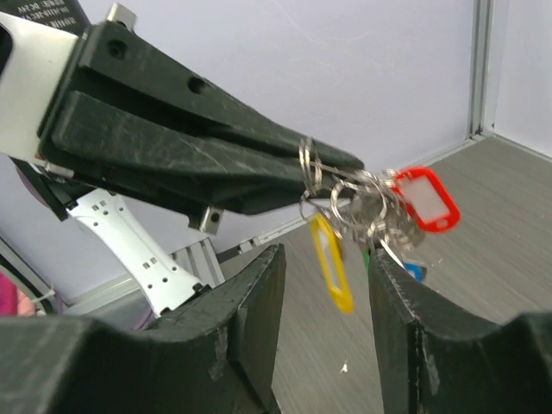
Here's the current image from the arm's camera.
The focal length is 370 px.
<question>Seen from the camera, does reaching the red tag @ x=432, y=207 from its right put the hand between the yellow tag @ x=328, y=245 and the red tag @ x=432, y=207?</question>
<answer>no</answer>
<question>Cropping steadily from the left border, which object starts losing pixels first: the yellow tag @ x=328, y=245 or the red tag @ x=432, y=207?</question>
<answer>the yellow tag</answer>
